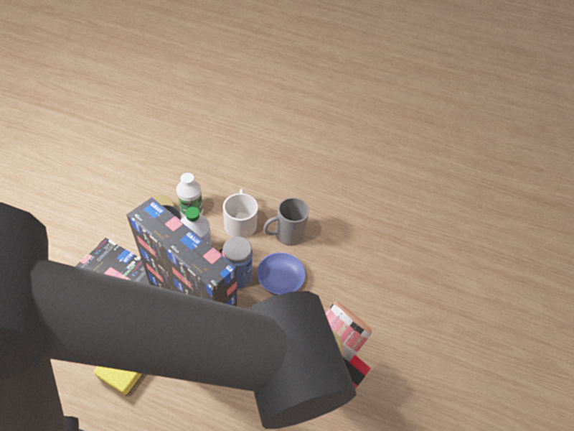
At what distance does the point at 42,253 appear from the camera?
33.6 centimetres

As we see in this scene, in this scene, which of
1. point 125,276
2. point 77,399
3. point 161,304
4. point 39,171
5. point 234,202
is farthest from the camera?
point 39,171

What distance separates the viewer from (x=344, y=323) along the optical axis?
0.636 meters

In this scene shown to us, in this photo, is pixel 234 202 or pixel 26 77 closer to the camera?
pixel 234 202

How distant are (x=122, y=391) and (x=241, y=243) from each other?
0.367m

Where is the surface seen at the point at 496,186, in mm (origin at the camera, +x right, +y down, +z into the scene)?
(626, -87, 1293)

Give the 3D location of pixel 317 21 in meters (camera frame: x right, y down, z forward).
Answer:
(0.126, -0.799, 1.791)

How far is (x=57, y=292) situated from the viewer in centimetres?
31.3

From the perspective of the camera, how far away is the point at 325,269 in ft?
3.495

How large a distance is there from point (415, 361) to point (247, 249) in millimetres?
439

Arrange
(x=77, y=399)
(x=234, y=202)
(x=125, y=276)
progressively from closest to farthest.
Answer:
(x=77, y=399) < (x=125, y=276) < (x=234, y=202)

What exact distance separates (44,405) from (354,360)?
0.366m

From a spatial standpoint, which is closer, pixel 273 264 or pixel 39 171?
pixel 273 264

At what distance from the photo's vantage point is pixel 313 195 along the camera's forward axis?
3.966ft

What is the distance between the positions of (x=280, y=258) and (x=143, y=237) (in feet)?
1.240

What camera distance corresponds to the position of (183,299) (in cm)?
37.0

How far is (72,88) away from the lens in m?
1.401

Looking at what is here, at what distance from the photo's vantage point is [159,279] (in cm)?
88.2

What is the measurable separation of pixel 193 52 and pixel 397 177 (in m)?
0.874

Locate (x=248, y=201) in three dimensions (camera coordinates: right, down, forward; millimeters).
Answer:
(-98, -36, 1102)

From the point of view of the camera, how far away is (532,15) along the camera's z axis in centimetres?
199.1

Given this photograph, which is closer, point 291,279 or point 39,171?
point 291,279

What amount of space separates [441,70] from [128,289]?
1.604m
